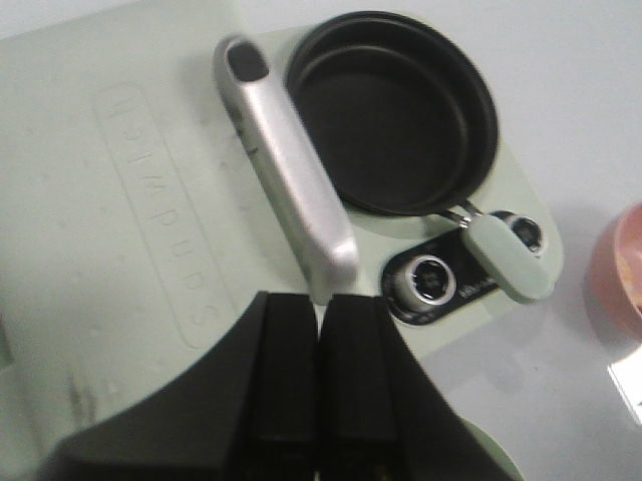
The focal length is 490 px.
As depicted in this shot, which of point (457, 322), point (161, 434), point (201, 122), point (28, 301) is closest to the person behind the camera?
point (161, 434)

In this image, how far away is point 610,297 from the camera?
392 millimetres

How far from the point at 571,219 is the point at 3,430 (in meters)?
0.47

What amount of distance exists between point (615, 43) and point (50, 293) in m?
0.65

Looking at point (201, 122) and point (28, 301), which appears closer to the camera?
point (28, 301)

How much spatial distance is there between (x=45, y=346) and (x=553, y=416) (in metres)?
0.36

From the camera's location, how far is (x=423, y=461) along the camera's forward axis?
0.213ft

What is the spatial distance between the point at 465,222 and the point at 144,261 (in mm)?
207

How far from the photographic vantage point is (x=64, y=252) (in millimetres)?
229

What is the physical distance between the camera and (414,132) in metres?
0.38

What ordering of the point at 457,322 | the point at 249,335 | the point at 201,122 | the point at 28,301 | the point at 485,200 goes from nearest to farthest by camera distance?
the point at 249,335 → the point at 28,301 → the point at 201,122 → the point at 457,322 → the point at 485,200

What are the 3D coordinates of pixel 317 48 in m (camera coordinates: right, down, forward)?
(-0.003, -0.125, 0.362)

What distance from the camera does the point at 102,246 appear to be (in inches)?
9.15

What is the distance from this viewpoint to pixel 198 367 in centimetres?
8.3

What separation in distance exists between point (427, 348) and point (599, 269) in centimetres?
18.7

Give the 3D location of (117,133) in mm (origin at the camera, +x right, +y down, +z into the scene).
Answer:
(-103, -43, 250)

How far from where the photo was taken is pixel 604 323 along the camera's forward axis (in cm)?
43.9

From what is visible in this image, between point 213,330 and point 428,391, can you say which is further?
point 213,330

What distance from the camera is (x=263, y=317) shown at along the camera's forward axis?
10.2cm

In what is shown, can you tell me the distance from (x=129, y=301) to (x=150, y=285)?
0.037 ft

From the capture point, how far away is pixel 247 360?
8.5cm

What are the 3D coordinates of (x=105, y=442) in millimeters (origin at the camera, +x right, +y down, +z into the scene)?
(-27, 28, 63)

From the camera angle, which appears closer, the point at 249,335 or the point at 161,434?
the point at 161,434
